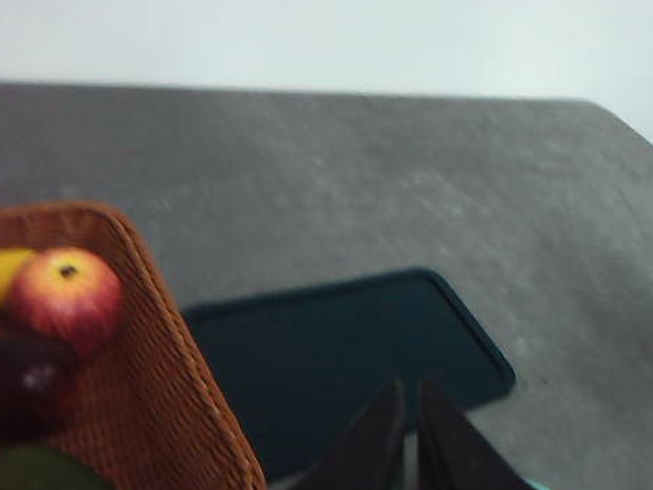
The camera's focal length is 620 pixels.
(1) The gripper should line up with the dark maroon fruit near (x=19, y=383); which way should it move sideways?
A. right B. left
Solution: B
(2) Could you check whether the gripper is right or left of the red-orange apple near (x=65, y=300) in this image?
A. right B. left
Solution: A
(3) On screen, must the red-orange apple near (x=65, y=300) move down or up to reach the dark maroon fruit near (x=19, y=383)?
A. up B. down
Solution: B
